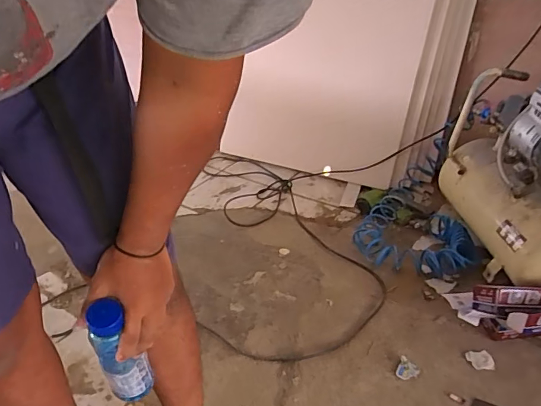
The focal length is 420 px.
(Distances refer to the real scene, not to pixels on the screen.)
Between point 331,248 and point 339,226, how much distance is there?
0.415ft

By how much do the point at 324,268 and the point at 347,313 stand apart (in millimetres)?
184

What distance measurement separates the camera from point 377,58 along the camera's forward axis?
5.694ft

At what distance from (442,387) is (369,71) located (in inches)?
50.18

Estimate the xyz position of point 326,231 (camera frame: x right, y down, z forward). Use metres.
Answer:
(0.200, 0.108, 1.458)

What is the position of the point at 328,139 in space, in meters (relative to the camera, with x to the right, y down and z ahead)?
(0.250, -0.257, 1.815)

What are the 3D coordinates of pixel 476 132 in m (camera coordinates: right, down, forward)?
(0.671, -0.219, 1.387)

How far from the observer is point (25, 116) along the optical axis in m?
0.439

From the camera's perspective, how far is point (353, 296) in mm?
1178

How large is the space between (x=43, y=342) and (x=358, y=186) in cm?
132.8

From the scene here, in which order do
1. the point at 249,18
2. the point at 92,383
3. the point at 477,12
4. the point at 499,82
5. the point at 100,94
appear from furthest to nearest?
the point at 477,12 → the point at 499,82 → the point at 92,383 → the point at 100,94 → the point at 249,18

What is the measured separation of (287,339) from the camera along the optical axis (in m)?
1.040

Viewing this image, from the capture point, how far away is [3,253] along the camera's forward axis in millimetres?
483

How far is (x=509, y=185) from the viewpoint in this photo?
1177mm

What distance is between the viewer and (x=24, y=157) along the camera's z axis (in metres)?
0.464

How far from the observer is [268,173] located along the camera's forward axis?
6.057 ft

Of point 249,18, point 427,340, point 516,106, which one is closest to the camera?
point 249,18

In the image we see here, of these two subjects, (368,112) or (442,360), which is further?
(368,112)

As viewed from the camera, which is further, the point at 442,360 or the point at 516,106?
the point at 516,106

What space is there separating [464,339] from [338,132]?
3.345 ft

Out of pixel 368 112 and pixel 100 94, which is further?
pixel 368 112

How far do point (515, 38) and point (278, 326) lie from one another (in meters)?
1.257

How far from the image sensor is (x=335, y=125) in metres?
1.816
